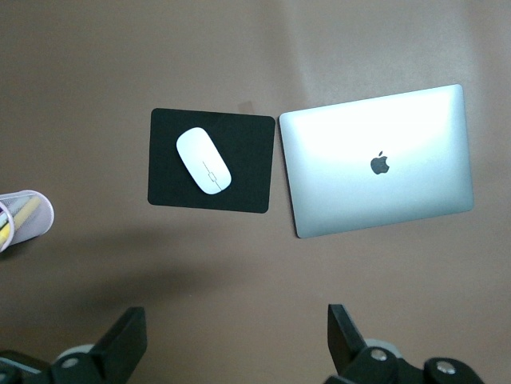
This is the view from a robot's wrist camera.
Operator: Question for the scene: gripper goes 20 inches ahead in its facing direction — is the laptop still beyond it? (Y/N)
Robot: N
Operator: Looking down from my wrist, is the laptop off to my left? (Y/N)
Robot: N
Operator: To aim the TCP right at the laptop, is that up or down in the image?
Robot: up
